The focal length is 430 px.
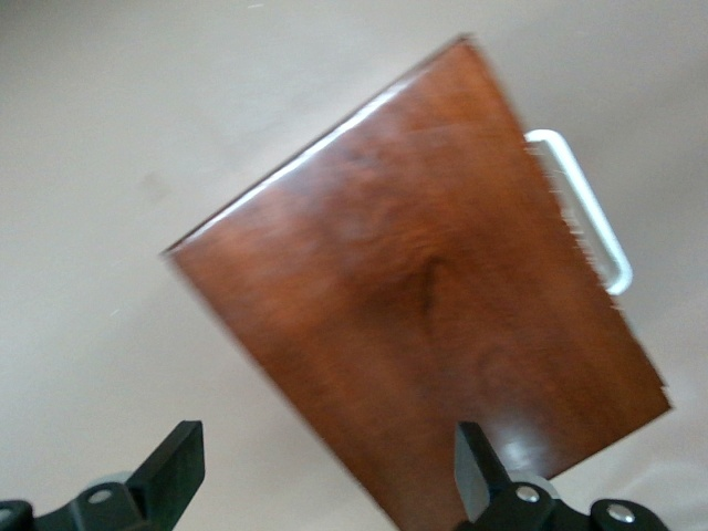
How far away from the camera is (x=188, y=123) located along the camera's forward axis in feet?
1.567

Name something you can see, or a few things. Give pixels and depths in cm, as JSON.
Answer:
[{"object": "handle", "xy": [590, 201], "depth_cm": 51.5}]

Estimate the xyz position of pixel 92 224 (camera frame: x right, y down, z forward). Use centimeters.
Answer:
(-31.4, -5.5, 50.3)

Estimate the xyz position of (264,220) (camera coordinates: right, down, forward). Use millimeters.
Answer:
(-65, -35, 301)

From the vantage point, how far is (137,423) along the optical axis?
0.576 metres

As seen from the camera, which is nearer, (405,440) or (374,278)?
(374,278)

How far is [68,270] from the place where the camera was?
1.697ft

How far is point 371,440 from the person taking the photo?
35.2 cm

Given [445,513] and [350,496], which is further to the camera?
[350,496]

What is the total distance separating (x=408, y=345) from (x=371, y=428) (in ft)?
0.260

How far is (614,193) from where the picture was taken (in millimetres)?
514

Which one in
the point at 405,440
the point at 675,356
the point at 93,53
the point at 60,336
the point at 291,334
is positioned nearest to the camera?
the point at 291,334

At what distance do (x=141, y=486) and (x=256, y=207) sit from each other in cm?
21.1

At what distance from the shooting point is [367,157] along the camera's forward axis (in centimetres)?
29.2

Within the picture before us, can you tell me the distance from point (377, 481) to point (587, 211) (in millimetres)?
395

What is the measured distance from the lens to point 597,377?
34.5 cm

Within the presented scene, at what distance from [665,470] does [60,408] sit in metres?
0.860

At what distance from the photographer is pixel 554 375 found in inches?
13.48
